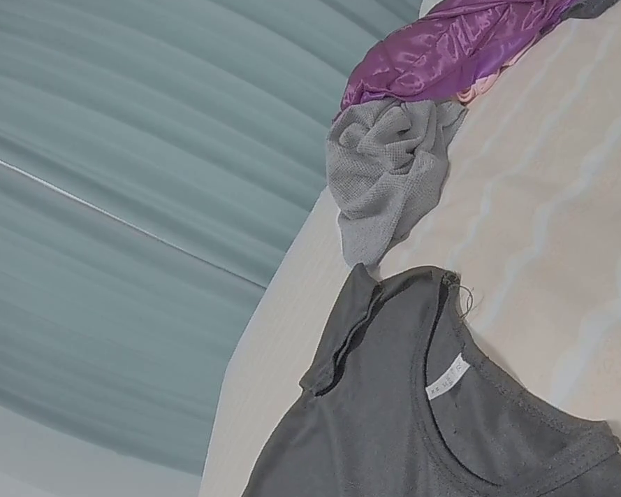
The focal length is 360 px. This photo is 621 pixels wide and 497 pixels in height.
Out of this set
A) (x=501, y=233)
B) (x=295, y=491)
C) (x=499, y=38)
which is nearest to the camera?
(x=501, y=233)

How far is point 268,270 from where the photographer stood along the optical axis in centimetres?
180.5

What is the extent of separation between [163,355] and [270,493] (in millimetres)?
1812

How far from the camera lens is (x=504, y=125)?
1.036 feet

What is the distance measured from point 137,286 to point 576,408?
200.1cm

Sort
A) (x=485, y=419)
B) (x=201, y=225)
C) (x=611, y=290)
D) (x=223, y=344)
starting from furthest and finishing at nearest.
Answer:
(x=223, y=344), (x=201, y=225), (x=485, y=419), (x=611, y=290)

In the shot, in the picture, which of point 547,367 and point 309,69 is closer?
point 547,367

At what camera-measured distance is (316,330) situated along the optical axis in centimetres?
52.9

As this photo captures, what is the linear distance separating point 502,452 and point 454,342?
8.6 centimetres

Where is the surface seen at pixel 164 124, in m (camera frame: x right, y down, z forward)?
(-0.625, -0.536, 1.588)

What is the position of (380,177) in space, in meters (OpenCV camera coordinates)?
(0.068, -0.073, 0.376)

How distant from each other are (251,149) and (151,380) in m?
1.404

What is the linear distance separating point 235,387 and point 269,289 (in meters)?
0.400

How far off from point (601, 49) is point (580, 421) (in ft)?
0.993

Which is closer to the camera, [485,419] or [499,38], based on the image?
[485,419]

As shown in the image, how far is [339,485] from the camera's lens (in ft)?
0.772

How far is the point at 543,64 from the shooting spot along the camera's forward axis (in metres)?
0.314

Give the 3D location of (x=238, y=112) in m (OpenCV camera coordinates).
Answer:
(-0.310, -0.566, 1.576)

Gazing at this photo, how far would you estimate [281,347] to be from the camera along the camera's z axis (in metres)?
0.685

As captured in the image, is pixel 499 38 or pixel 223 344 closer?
pixel 499 38

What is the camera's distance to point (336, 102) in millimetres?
1558

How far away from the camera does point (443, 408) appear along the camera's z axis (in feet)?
0.606

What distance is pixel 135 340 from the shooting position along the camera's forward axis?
1958 mm
